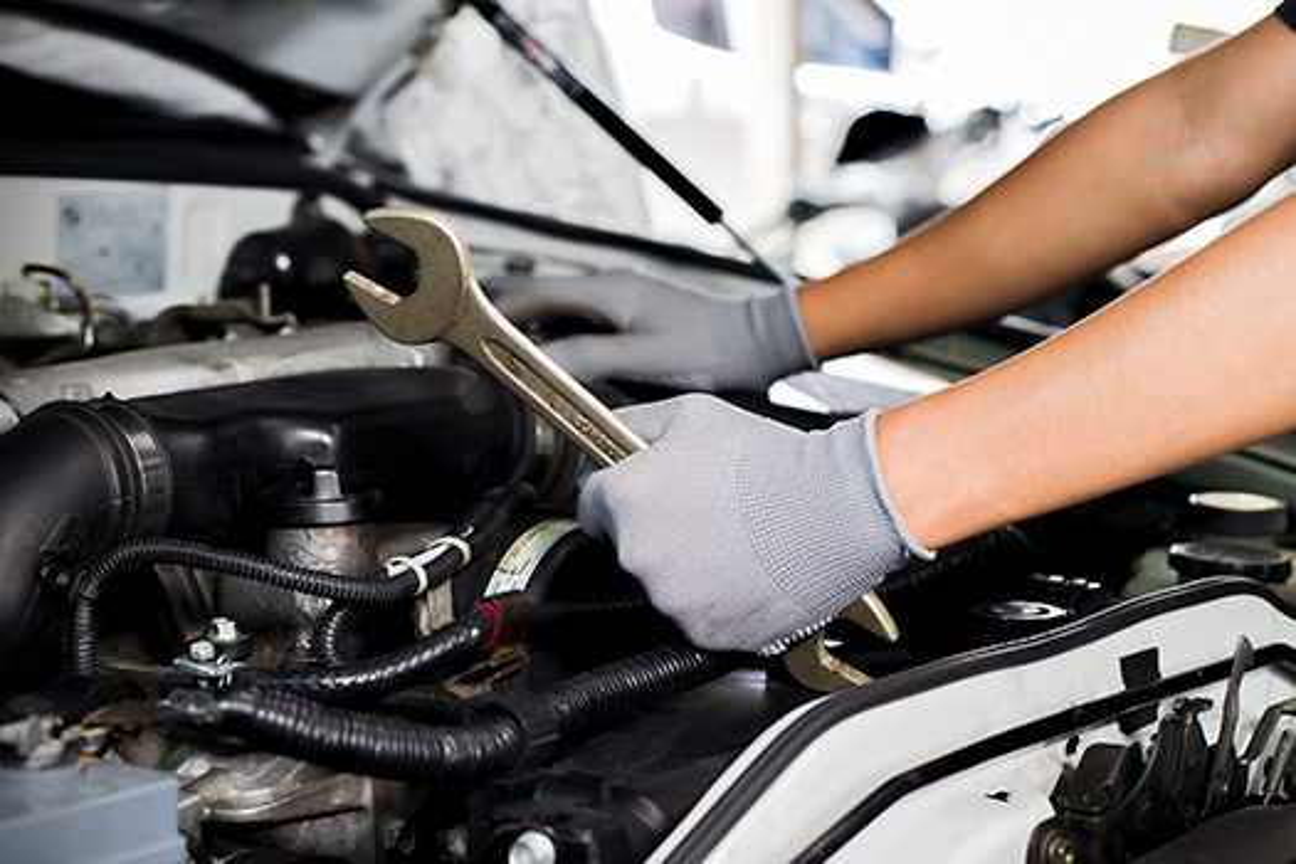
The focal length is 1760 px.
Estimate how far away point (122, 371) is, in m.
0.853
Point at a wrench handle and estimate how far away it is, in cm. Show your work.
Position in the image: (546, 388)
Edge pixels: (465, 322), (628, 455)
Apparent size = √((628 − 465)² + (455 − 322)²) = 210 px
True size ≈ 9.2 cm
Depth = focal length × true size / apparent size = 1760 × 9.2 / 210 = 77.1 cm
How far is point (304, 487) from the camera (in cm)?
76.6
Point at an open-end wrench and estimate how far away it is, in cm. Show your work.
Position in the image: (522, 366)
Edge pixels: (369, 223), (862, 677)
Apparent size = √((862 − 369)² + (677 − 223)²) = 670 px
True size ≈ 29.0 cm
Depth = focal length × true size / apparent size = 1760 × 29.0 / 670 = 76.2 cm
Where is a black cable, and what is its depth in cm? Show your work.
Position in the image: (445, 744)
Edge pixels: (159, 719), (726, 670)
Apparent size = √((726 − 159)² + (719 − 670)²) = 569 px
True size ≈ 20.9 cm
Depth = focal length × true size / apparent size = 1760 × 20.9 / 569 = 64.6 cm
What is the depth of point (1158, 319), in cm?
69.8
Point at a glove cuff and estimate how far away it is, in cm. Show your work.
Position in the image: (887, 492)
Edge pixels: (865, 415), (914, 556)
Apparent size = √((914 − 865)² + (556 − 415)²) = 149 px
True size ≈ 6.1 cm
Depth = focal length × true size / apparent size = 1760 × 6.1 / 149 = 72.1 cm
